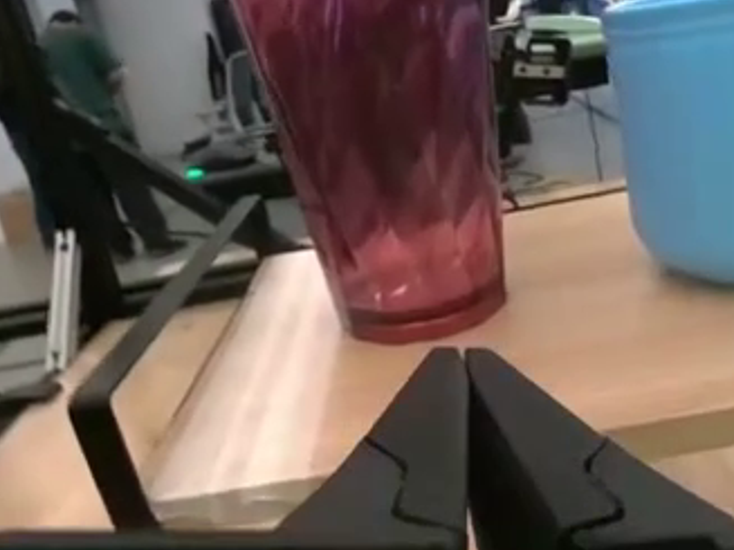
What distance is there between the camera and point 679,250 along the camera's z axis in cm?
22.6

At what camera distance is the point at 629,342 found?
21.4cm

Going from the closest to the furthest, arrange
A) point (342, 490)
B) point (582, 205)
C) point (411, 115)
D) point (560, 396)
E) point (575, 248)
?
point (342, 490) → point (560, 396) → point (411, 115) → point (575, 248) → point (582, 205)

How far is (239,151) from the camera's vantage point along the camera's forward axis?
126.8 centimetres

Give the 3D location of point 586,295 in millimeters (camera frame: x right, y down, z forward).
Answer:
(77, 7, 253)

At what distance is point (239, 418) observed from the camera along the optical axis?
0.227 meters

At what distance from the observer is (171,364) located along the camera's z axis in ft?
0.846

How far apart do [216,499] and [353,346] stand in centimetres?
7.8

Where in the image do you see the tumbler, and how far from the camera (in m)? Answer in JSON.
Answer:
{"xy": [358, 68], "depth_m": 0.213}

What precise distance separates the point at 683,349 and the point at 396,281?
9.1 centimetres

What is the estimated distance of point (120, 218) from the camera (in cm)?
80.5

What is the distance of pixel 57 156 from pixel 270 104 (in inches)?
22.72

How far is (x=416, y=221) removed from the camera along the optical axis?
233 millimetres

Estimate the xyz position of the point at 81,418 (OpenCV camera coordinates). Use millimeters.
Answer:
(-69, 35, 181)

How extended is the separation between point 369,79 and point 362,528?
0.571 ft

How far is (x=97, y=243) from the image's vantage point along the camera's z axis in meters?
0.779

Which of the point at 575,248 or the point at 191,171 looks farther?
the point at 191,171

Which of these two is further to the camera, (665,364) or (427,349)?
(427,349)
